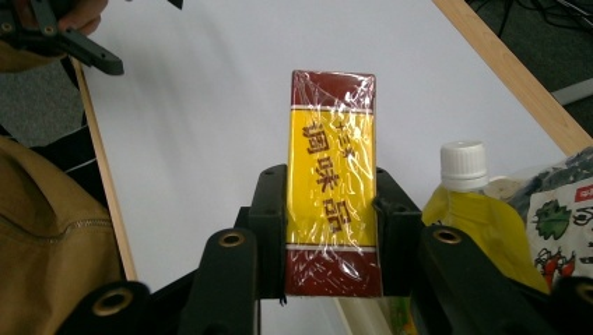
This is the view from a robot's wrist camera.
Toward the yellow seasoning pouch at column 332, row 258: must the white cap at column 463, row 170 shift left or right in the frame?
left
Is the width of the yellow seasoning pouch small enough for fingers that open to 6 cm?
yes
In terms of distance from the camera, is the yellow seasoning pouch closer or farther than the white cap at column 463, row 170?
closer
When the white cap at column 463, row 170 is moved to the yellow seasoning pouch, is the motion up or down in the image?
down
